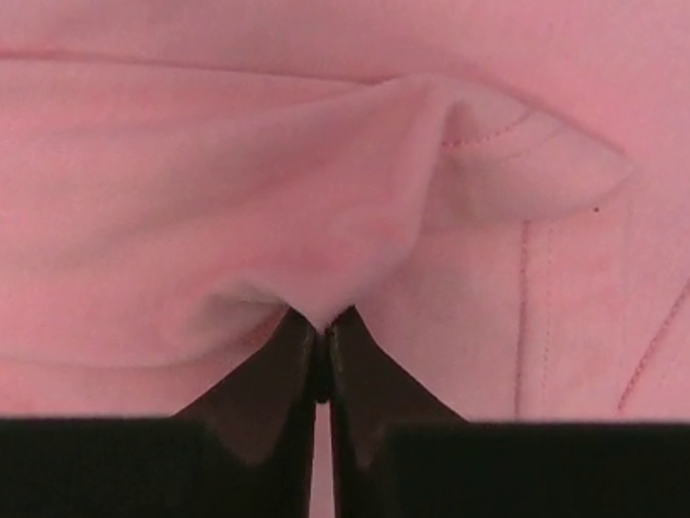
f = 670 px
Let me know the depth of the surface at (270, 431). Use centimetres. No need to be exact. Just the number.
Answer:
7
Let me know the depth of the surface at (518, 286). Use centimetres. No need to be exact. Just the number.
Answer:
16
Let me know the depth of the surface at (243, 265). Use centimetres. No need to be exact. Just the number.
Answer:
17
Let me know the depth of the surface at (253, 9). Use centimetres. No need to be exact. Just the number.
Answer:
15
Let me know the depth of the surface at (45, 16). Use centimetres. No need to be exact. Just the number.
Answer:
15
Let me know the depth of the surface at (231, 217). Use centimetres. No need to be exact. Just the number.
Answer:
16
